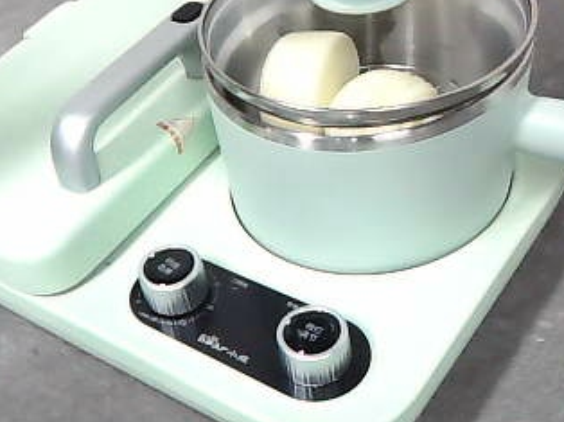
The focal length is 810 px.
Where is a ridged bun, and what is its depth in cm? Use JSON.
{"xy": [383, 88], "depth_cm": 39.4}
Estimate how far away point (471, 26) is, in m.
0.388
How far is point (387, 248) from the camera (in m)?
0.393
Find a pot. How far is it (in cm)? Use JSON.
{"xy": [394, 184], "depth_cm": 36.1}
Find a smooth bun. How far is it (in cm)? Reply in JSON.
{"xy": [309, 67], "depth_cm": 40.3}
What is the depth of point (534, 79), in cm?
56.8
